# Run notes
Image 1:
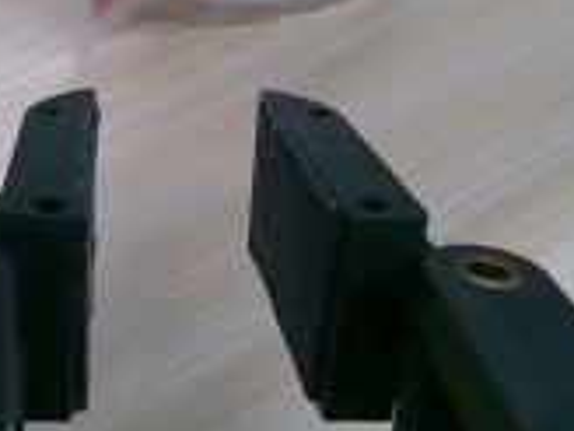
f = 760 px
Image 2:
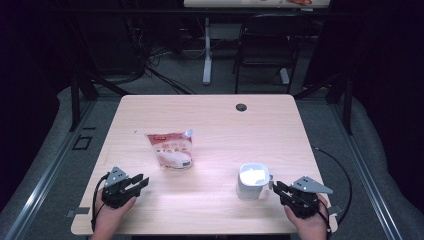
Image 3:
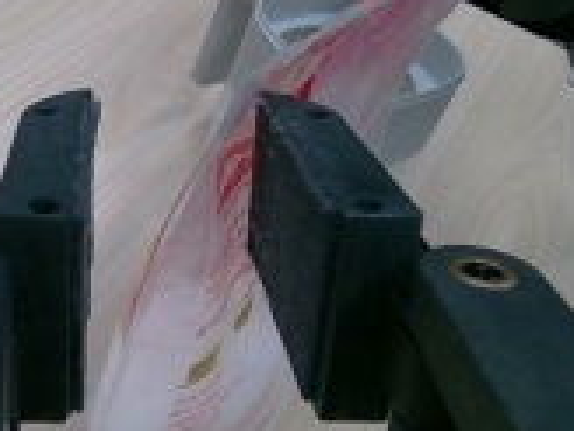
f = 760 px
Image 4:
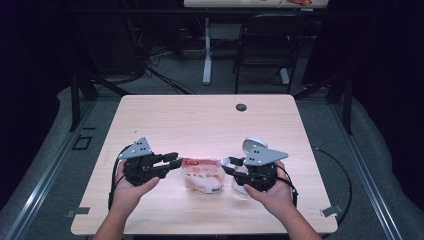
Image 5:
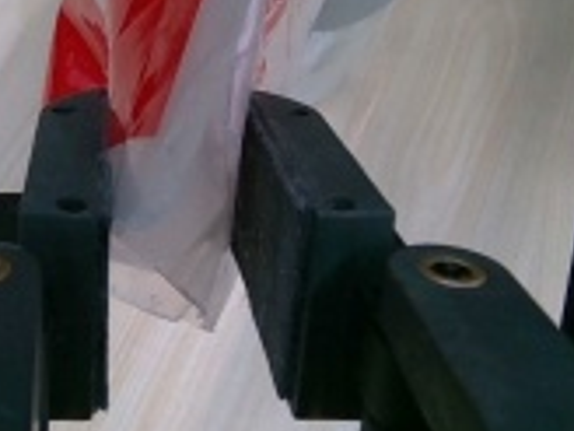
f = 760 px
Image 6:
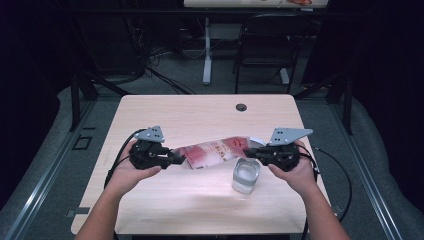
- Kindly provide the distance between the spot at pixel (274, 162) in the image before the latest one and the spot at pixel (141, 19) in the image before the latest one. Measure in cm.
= 2.8
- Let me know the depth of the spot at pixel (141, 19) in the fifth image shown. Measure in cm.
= 10.1
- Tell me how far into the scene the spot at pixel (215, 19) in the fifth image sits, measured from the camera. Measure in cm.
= 9.5
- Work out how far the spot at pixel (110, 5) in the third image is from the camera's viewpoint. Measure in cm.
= 44.0
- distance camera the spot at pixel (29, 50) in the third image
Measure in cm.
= 39.2
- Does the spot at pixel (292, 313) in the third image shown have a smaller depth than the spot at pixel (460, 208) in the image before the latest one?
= yep
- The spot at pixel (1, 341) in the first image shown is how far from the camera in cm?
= 6.2
